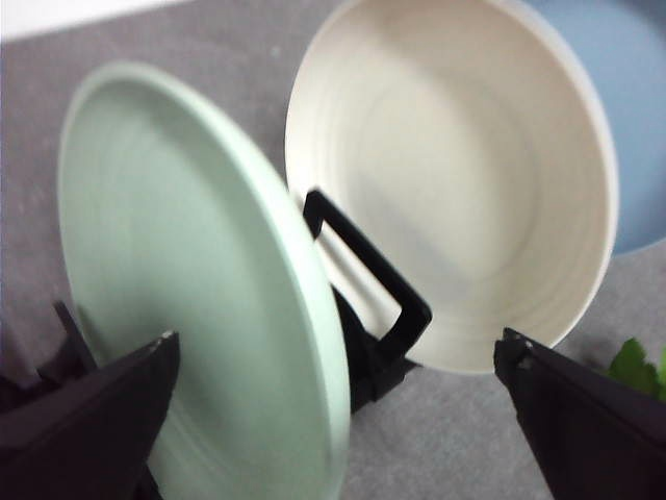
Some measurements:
Current distance from fingertips to the green plate located at <185, 236> (cm)? 10.4cm
How far does the light blue plate located at <616, 36> sit to either side of the jaws (cm)? 18.8cm right
Gripper frame: the light blue plate located at <616, 36>'s up/down offset from the tool axis (cm)? 9.5cm up
If the hand keeps moving straight where it points, how far until the fingertips are level with the light blue plate located at <616, 36> (cm)? 23.8cm
